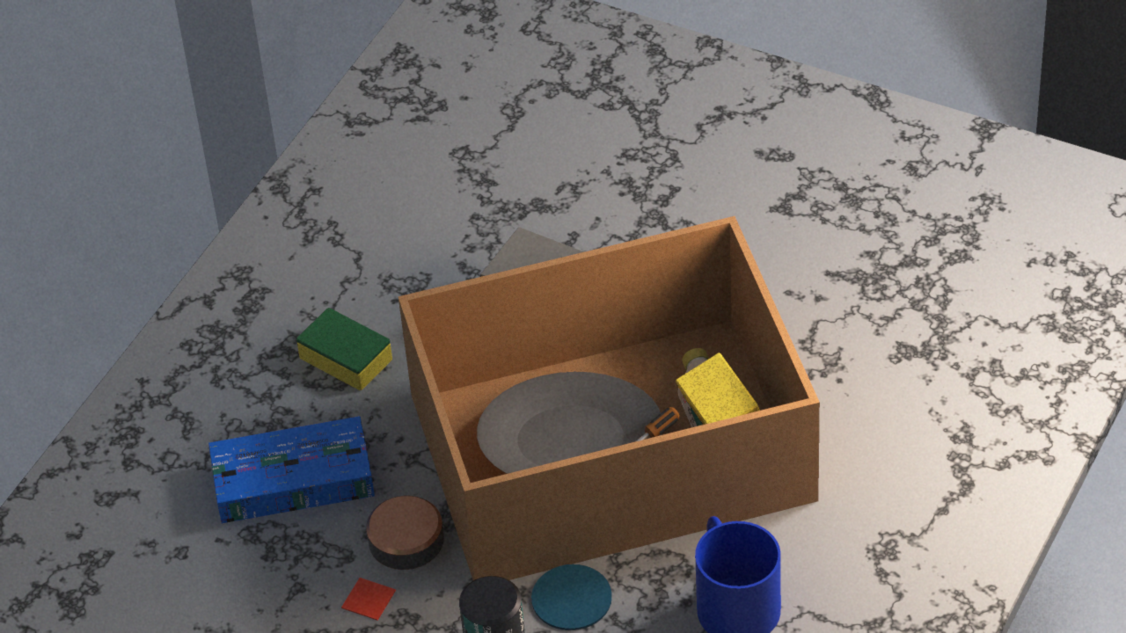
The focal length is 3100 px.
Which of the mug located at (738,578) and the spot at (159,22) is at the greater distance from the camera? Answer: the spot at (159,22)
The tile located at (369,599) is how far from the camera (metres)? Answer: 3.4 m
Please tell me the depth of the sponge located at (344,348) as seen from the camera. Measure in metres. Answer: 3.6 m
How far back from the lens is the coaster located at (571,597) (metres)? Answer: 3.4 m
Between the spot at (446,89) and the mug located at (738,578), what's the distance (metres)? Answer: 0.9 m
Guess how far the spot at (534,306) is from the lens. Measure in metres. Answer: 3.6 m
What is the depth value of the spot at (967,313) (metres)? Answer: 3.7 m
